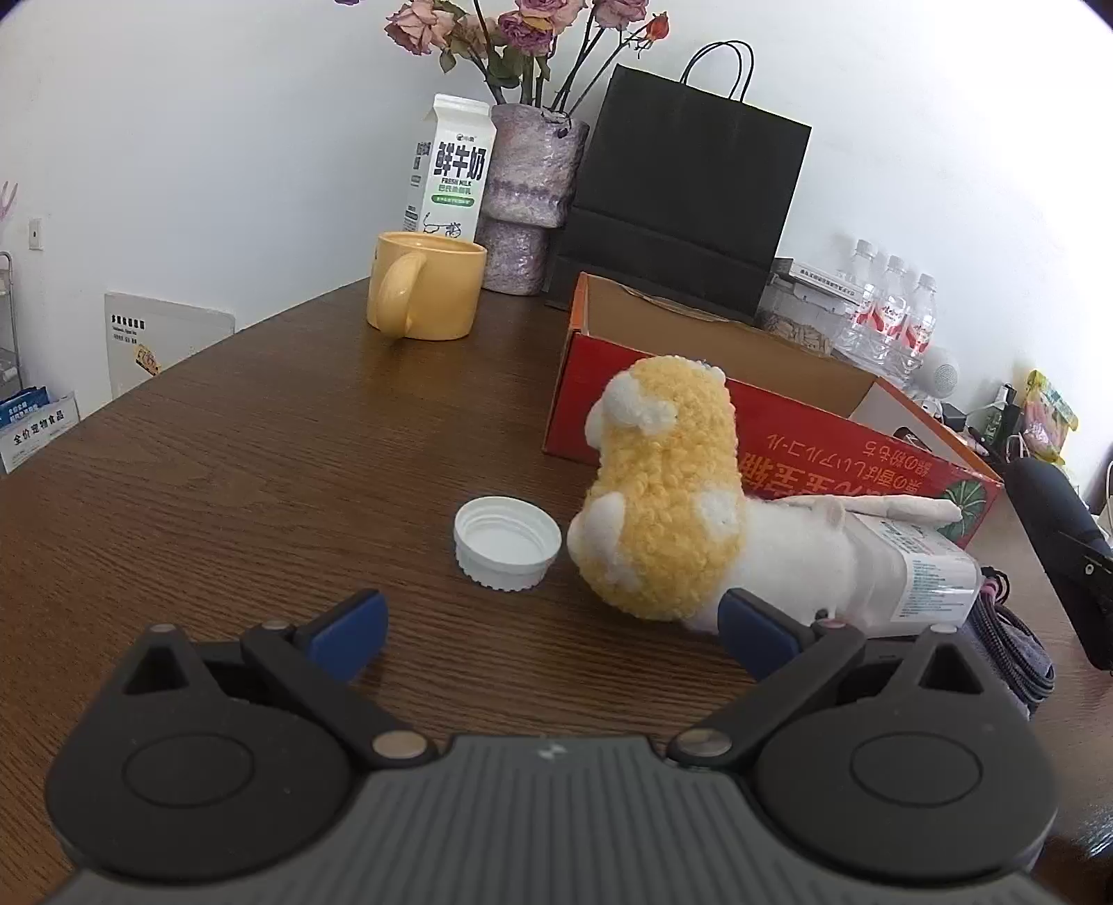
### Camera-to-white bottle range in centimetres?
17.8 cm

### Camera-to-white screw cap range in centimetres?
19.0 cm

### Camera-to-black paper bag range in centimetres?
54.2 cm

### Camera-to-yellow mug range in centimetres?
38.5 cm

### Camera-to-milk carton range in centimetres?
50.9 cm

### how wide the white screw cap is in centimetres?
4.0 cm

